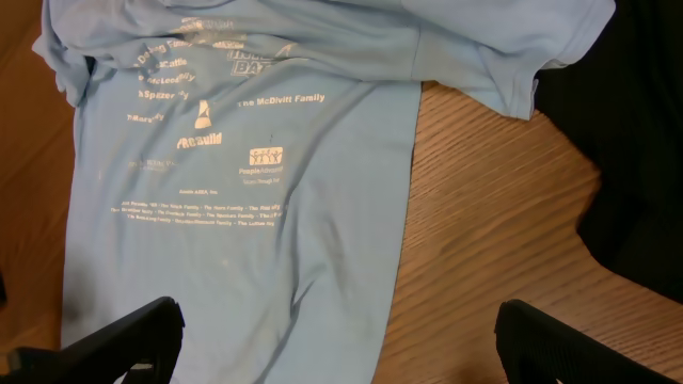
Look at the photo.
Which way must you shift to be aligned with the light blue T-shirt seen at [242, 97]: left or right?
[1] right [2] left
[2] left
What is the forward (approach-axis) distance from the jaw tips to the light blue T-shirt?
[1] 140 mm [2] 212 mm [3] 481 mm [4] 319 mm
[4] 319 mm
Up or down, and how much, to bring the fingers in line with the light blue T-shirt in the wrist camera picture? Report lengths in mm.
6 mm up
